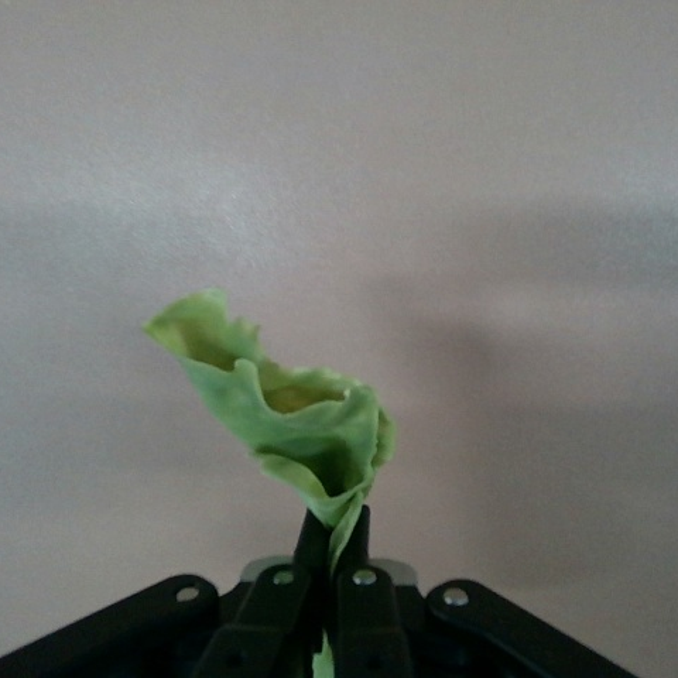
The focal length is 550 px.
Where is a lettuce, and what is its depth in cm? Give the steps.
Location: (287, 421)
Edge pixels: (204, 291), (365, 497)
Apparent size = √((365 - 204)² + (497 - 291)²) = 261 px
True size ≈ 6.2 cm
Depth = focal length · true size / apparent size = 550 · 6.2 / 261 = 13.1 cm
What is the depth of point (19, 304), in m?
0.254
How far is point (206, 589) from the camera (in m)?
0.113
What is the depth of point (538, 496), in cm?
25.2
